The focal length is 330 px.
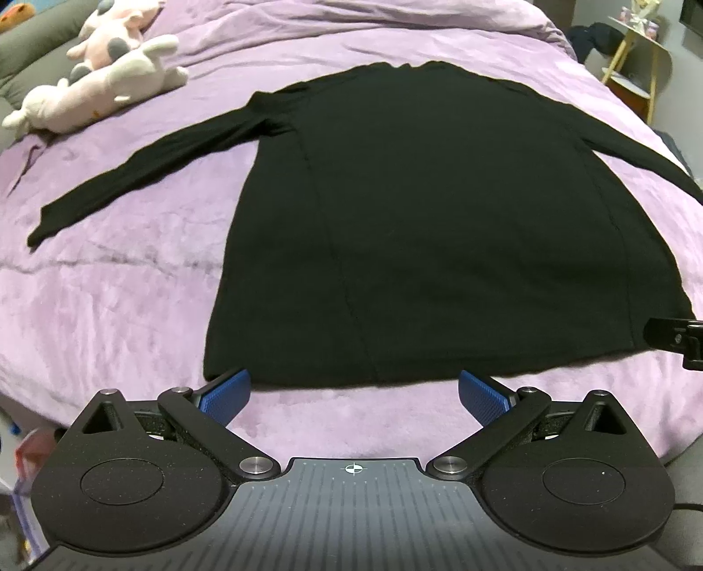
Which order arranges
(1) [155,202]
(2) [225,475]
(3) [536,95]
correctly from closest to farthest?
(2) [225,475] < (1) [155,202] < (3) [536,95]

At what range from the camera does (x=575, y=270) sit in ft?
0.823

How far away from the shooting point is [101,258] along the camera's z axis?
0.934ft

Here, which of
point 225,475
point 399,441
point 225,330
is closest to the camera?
point 225,475

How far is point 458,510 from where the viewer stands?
4.9 centimetres

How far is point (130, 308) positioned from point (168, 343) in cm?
6.3

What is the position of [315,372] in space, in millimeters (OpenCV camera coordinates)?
(-27, 55, 223)

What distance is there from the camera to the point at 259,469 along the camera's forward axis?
6.0 centimetres

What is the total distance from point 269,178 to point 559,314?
30.6 centimetres

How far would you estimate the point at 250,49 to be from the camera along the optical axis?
669 millimetres

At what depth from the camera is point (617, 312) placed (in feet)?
0.756

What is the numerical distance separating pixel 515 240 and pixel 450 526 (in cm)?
27.1

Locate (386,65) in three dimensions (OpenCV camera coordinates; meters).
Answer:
(0.059, -0.414, 0.494)

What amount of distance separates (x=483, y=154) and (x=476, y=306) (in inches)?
7.83

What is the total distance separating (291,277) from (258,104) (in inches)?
13.60

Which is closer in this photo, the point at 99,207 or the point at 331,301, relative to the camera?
the point at 331,301

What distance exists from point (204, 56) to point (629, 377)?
1.099m

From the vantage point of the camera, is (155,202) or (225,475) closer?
(225,475)

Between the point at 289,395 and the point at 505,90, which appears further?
the point at 505,90

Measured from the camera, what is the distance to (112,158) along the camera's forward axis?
41.6 cm

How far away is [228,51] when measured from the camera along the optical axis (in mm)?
680

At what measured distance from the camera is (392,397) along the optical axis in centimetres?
21.8

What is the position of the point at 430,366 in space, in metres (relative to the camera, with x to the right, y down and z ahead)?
(0.054, 0.052, 0.223)
